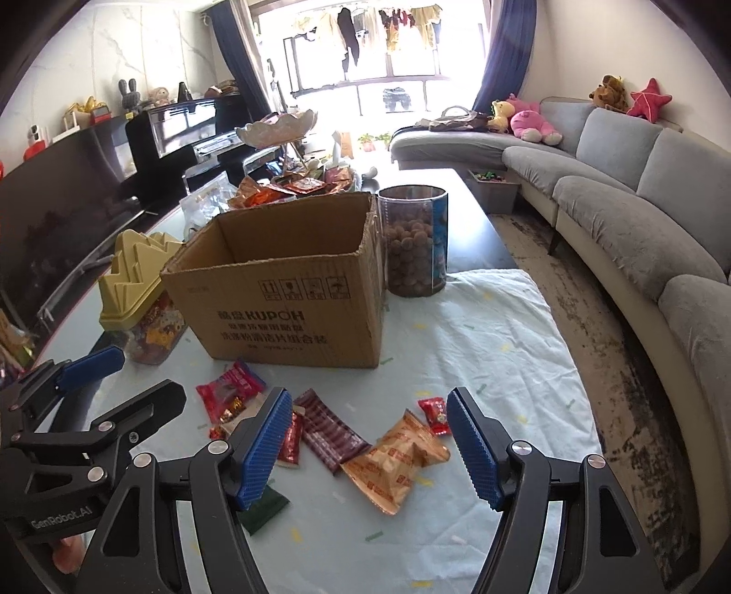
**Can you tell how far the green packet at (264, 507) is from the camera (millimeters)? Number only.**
196

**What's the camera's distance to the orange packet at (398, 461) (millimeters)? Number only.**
193

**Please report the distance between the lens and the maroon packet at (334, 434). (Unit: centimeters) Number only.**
24.8

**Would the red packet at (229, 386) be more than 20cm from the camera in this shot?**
Yes.

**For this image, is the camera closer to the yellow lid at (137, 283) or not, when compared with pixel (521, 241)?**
Yes.

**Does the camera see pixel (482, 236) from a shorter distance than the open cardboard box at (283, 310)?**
No.

